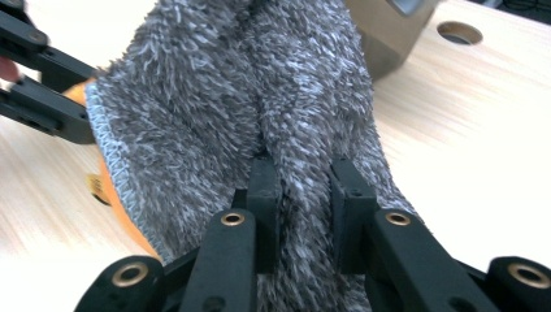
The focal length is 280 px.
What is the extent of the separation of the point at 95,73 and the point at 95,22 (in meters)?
0.241

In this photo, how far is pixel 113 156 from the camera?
9.5cm

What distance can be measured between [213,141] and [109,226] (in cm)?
13.6

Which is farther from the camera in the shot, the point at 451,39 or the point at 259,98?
the point at 451,39

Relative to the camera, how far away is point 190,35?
9.5cm

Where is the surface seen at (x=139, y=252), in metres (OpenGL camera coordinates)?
(-0.087, -0.062, -0.180)

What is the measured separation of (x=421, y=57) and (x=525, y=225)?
187 millimetres

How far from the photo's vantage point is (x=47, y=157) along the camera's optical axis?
0.731ft

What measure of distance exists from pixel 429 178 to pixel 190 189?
18.7 centimetres

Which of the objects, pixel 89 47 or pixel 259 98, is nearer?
pixel 259 98

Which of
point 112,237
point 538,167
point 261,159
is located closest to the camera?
point 261,159

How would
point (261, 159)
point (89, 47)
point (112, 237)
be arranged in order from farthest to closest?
point (89, 47), point (112, 237), point (261, 159)

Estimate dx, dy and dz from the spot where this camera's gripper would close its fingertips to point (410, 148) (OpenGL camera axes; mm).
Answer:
(101, 12, -116)

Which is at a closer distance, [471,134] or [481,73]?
[471,134]

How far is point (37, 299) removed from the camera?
0.540ft

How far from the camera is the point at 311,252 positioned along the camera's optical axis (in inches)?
3.10

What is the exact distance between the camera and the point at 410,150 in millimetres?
228

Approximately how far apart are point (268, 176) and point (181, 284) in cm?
3.7

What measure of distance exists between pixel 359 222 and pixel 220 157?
5.4 centimetres

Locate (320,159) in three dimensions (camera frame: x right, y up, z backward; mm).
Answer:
(14, -1, -89)

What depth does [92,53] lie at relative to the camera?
300 millimetres

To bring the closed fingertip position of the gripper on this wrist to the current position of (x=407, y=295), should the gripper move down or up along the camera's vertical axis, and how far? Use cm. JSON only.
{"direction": "down", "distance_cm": 1.9}

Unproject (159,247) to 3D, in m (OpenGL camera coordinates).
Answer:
(-0.038, -0.030, -0.093)

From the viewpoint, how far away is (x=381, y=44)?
0.227 metres

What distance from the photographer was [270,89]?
0.317 feet

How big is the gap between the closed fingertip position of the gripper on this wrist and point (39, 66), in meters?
0.148

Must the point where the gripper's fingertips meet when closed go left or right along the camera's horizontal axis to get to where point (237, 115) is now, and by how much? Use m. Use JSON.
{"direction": "left", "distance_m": 0.022}
